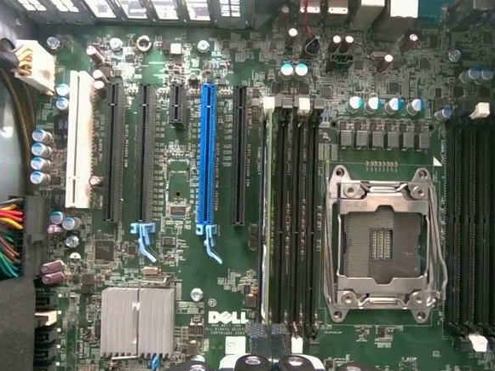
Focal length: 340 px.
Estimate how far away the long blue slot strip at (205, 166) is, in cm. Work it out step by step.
Actual span ≈ 10.9 cm
Edges: (203, 84), (209, 255)
Span in the image = √((209 − 203)² + (255 − 84)²) = 171 px
Depth = focal length × actual span ÷ span in the image = 340 × 10.9 ÷ 171 = 21.7 cm
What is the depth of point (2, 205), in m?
0.190
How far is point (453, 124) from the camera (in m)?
0.217
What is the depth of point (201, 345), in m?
0.221
